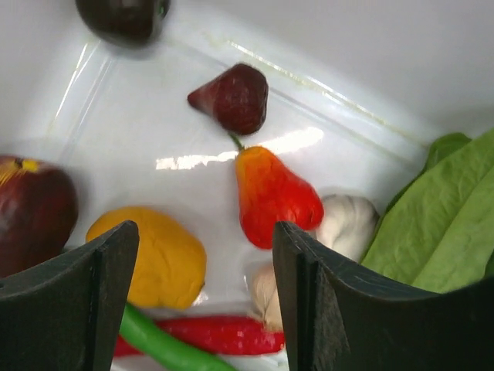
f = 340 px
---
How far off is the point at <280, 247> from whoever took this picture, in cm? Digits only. 13.5
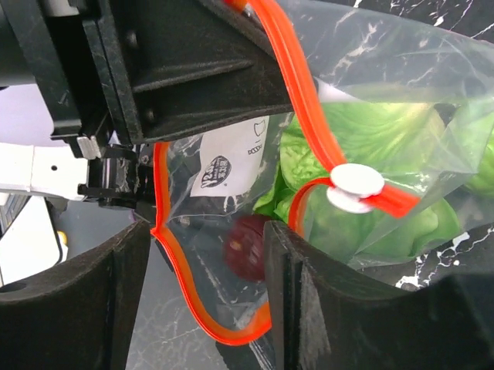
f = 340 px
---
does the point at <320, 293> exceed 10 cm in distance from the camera No
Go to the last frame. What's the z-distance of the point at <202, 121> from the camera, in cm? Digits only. 14.1
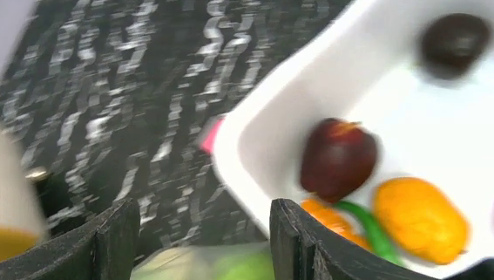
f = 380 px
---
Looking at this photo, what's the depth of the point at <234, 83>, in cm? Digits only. 50.2
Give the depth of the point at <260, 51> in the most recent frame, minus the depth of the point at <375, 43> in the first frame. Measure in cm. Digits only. 28.8
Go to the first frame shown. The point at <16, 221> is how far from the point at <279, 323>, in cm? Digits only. 18.5
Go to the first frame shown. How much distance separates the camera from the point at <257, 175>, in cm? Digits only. 23.5
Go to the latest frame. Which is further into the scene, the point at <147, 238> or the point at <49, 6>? point at <49, 6>
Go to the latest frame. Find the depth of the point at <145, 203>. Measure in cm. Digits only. 48.0
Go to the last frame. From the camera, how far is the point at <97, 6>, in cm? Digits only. 63.5
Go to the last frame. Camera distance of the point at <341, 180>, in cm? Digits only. 35.9
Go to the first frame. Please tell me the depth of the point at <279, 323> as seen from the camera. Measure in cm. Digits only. 23.8
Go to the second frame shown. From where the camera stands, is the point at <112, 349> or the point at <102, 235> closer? point at <112, 349>
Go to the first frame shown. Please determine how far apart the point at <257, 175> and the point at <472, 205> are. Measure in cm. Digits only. 13.8
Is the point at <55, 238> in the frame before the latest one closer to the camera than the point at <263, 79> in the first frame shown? No
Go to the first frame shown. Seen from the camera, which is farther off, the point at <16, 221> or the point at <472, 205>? point at <472, 205>
